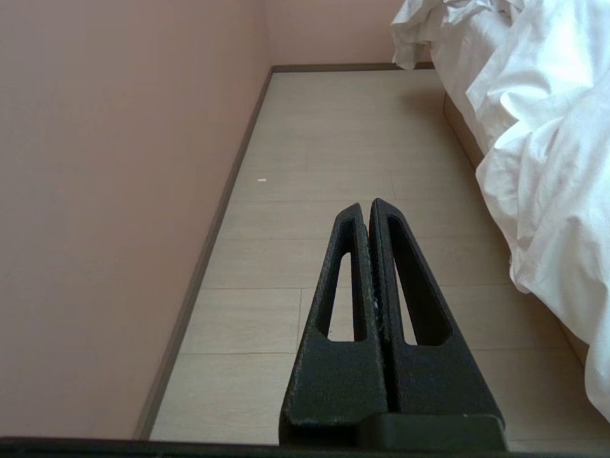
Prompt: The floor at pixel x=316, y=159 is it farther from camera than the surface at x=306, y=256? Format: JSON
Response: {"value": true}

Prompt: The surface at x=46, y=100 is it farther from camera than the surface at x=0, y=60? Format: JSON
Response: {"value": true}

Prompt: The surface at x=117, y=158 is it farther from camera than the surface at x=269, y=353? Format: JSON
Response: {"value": false}

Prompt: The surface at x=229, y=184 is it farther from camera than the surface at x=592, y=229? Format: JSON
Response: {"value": true}

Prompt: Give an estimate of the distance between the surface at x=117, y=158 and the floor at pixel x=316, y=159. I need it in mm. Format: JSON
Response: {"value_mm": 875}

